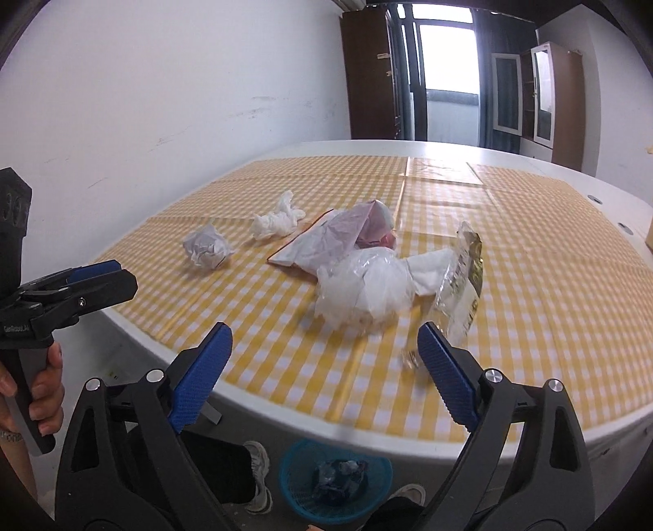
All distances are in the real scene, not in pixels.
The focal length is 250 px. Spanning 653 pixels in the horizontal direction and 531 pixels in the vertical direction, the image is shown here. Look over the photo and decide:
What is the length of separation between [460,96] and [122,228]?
12.634ft

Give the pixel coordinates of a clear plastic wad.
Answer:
(363, 293)

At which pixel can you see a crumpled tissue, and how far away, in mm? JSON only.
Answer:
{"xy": [276, 220], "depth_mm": 348}

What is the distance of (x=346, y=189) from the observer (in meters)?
0.511

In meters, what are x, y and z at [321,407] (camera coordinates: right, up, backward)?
(-0.002, -0.104, -0.154)

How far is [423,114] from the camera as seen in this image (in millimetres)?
2745

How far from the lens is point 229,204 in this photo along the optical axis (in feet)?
1.707

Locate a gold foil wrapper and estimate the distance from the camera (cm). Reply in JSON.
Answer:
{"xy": [463, 281], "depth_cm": 19.8}

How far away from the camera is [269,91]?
1041 mm

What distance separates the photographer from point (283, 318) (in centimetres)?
23.1

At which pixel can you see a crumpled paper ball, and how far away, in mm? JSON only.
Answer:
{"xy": [206, 246], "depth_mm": 291}

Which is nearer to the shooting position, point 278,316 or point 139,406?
point 139,406

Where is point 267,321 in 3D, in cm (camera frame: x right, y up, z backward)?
(-5.4, -5.9, -22.9)

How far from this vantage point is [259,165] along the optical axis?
84.0 centimetres

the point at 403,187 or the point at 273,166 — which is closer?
the point at 403,187

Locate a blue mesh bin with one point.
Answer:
(336, 480)

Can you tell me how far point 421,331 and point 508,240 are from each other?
0.969ft

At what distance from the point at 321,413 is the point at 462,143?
150.77 inches

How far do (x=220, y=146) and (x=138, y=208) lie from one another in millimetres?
426

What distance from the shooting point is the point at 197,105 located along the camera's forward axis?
2.282 ft

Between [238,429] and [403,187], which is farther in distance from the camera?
[238,429]

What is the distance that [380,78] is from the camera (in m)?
1.843
